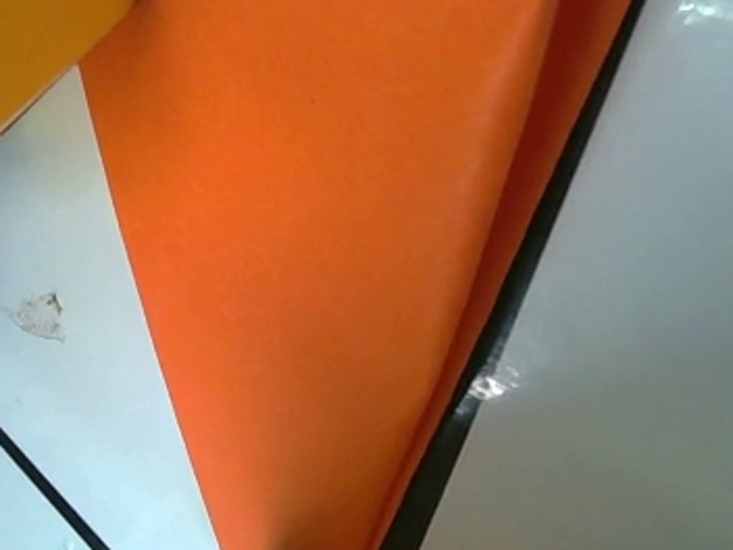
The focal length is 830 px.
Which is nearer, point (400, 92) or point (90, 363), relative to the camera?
point (400, 92)

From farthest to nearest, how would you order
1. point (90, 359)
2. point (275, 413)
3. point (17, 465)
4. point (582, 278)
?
1. point (17, 465)
2. point (90, 359)
3. point (275, 413)
4. point (582, 278)

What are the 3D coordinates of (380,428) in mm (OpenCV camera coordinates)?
(1, 14, 76)

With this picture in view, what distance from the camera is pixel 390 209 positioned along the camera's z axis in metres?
0.069

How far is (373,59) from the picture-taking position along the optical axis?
0.215 ft

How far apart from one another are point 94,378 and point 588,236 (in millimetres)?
73

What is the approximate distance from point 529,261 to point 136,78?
46mm

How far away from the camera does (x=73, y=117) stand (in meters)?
0.100

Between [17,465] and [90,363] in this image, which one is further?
[17,465]

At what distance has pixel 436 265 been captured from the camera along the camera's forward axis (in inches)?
2.66

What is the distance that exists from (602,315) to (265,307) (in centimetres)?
3.2

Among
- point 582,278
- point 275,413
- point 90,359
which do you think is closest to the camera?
point 582,278

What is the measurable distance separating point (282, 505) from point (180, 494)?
0.070ft

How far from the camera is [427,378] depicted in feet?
0.233

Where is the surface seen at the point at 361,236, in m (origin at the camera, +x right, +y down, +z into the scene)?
(-0.001, -0.003, 0.071)

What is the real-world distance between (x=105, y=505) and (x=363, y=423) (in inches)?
2.26

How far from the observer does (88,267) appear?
0.105m

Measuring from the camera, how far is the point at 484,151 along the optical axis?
2.46 inches

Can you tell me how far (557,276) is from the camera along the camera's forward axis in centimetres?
6.5

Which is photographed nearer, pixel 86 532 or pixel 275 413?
pixel 275 413

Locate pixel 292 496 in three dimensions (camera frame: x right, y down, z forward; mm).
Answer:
(-8, 23, 86)

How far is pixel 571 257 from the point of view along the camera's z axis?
0.064 m
